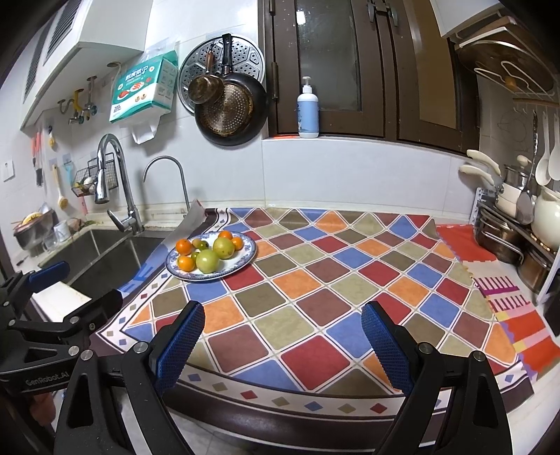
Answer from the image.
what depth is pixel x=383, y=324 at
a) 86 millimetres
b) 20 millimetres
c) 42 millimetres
a)
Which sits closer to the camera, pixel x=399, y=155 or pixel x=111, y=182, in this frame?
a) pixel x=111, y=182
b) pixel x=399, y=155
b)
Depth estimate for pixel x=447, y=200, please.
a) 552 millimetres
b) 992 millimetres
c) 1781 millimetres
a)
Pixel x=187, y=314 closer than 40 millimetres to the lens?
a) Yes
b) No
b)
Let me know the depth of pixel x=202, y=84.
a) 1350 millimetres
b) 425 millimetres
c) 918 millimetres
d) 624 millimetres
b)
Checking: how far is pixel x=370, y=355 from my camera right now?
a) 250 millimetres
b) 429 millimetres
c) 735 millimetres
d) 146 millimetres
a)
